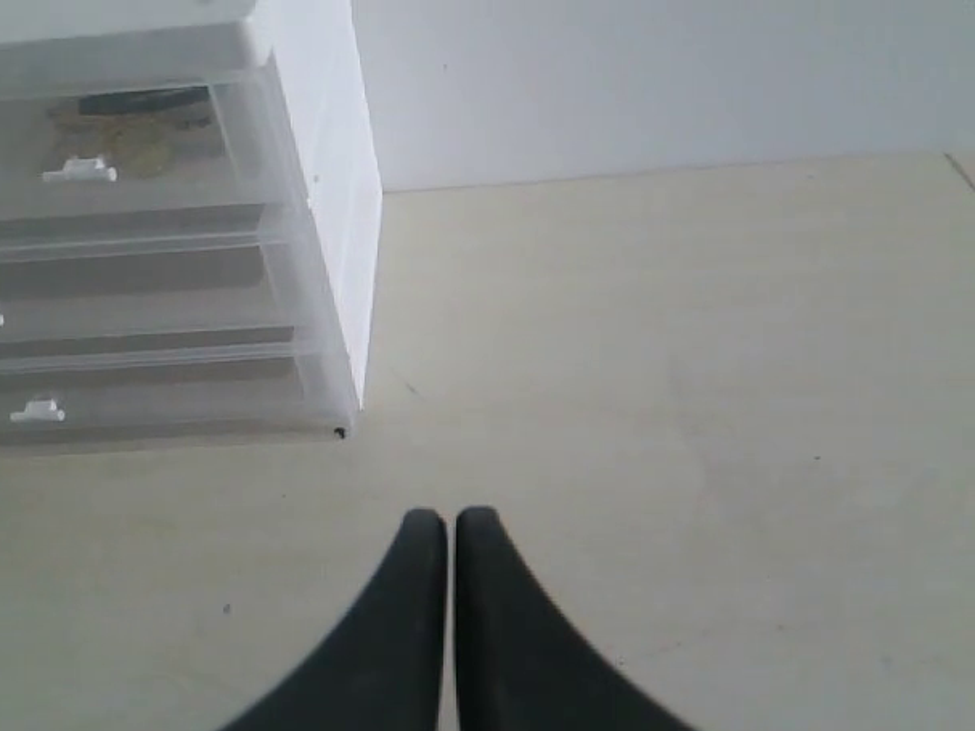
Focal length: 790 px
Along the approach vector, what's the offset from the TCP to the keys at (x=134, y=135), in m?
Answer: 0.252
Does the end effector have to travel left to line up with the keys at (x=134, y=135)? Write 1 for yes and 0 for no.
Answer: 1
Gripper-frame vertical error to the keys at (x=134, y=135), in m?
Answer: 0.040 up
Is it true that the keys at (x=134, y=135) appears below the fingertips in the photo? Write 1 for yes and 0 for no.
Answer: 0
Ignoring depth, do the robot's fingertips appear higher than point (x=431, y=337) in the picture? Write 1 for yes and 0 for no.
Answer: 0
